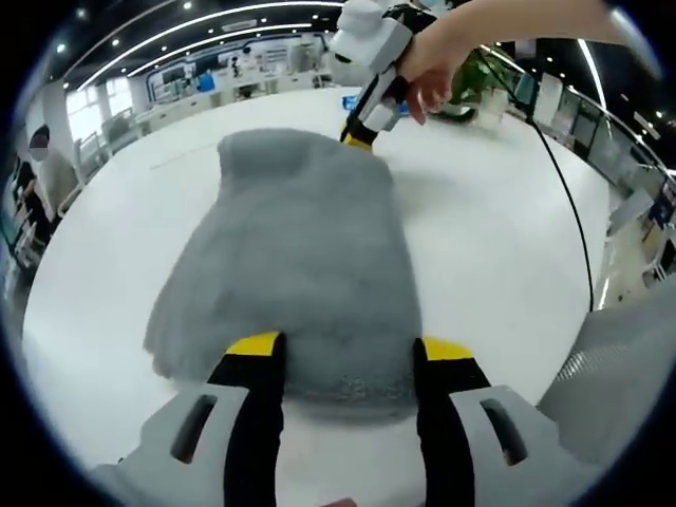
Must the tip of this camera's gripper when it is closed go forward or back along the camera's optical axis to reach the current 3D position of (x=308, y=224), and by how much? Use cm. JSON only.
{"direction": "forward", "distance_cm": 4.8}

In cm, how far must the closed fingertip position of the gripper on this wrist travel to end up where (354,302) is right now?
2.0

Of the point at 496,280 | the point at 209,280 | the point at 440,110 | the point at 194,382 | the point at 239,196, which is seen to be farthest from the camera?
the point at 440,110

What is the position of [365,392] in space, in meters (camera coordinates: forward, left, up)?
(0.099, -0.010, -0.077)

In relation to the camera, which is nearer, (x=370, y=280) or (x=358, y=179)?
(x=370, y=280)

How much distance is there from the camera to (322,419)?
0.092 meters

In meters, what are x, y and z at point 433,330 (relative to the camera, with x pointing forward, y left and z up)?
(0.130, -0.056, -0.055)

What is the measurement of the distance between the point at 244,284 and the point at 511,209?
0.973 ft

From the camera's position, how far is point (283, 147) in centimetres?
20.5

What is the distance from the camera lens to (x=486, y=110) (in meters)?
0.449

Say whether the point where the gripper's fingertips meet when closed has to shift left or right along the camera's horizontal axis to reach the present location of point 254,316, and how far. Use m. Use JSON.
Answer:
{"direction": "left", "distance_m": 0.052}

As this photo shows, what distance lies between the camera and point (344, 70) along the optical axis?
73.52 inches

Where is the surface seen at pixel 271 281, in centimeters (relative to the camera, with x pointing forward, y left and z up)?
(13.5, 4.8, -2.3)

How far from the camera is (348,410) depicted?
9.7cm

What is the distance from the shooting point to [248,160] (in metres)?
0.197

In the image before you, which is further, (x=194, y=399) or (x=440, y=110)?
(x=440, y=110)

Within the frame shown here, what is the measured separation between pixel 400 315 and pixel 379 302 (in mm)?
16

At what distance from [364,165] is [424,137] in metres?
0.242

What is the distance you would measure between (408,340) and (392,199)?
0.440ft

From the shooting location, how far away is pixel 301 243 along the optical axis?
160 mm

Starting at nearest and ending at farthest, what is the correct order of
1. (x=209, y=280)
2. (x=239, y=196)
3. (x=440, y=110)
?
(x=209, y=280) → (x=239, y=196) → (x=440, y=110)

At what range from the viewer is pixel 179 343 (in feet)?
0.332

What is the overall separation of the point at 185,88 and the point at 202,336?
596.0 centimetres

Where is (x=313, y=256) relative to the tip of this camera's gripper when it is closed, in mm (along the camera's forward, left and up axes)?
(30, 21, 43)

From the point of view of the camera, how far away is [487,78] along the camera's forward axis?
13.56 inches

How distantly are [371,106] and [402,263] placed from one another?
16.0 cm

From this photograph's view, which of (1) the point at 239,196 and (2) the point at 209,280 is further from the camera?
(1) the point at 239,196
